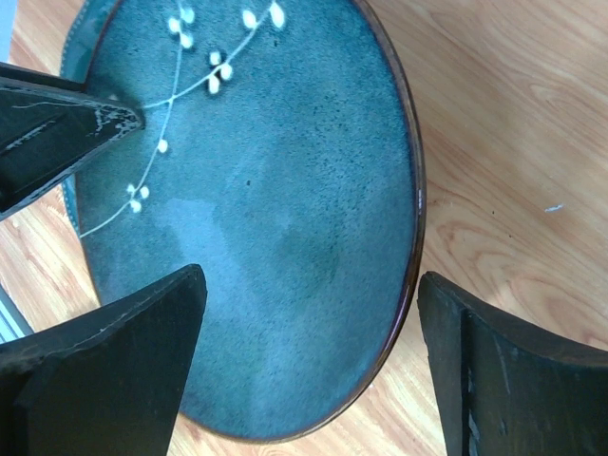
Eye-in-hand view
Q1. Okay, the point at <411, 424> versus the point at <498, 287>: which one's closer to the camera?
[1] the point at <411, 424> [2] the point at <498, 287>
A1. 2

Q2. How far back from the lens is the blue-grey white-flecked plate located at <279, 218>?
[1] 0.337 m [2] 0.177 m
A2. 2

Q3. Depth check: is the point at <212, 312> in front of the point at <279, 292> from the camera's point of view?
[1] No [2] Yes
A3. 1

Q4. The point at <455, 211> further away than the point at <383, 79>?
[1] No [2] Yes
A4. 2

Q5. Let me know the depth of the point at <250, 93>.
[1] 0.330 m [2] 0.625 m [3] 0.174 m
A5. 3

